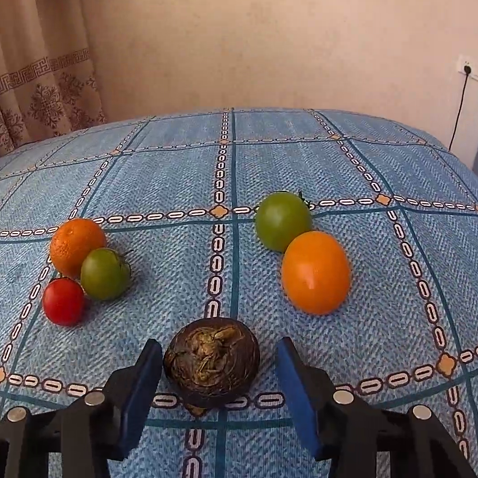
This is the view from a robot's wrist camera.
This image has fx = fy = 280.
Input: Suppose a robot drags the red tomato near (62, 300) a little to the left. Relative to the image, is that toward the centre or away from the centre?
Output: away from the centre
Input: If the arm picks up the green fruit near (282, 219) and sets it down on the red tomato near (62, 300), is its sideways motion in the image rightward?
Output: no
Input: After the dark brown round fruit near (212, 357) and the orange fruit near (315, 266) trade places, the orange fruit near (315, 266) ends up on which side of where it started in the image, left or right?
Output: left
